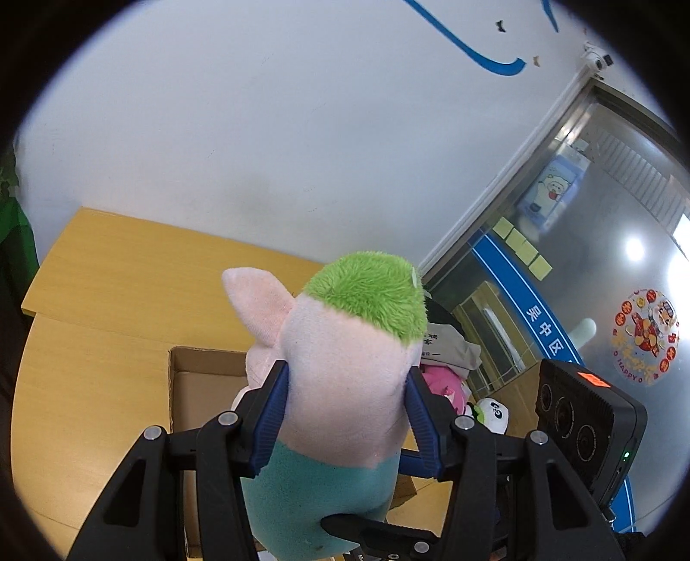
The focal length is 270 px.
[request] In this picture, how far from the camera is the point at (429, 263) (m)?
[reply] Approximately 1.098 meters
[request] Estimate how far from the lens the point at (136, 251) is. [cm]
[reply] Approximately 51.7 centimeters
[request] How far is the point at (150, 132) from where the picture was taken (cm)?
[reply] Approximately 42.1 centimeters
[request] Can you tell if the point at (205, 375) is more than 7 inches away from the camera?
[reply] Yes
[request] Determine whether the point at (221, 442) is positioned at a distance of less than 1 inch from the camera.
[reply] No
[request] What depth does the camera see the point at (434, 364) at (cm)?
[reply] Approximately 76.3 centimeters
